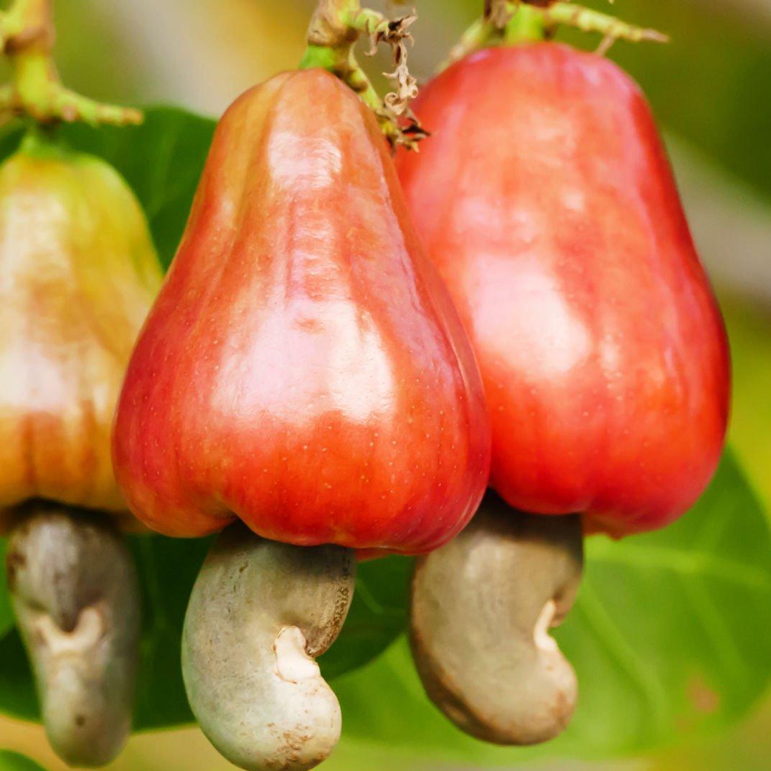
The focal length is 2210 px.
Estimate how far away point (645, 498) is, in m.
0.323
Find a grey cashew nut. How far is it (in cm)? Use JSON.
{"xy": [77, 625], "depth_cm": 33.7}
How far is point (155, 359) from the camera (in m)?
0.298
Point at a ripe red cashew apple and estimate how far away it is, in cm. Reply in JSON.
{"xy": [301, 363], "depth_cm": 28.7}
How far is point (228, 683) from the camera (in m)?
0.296
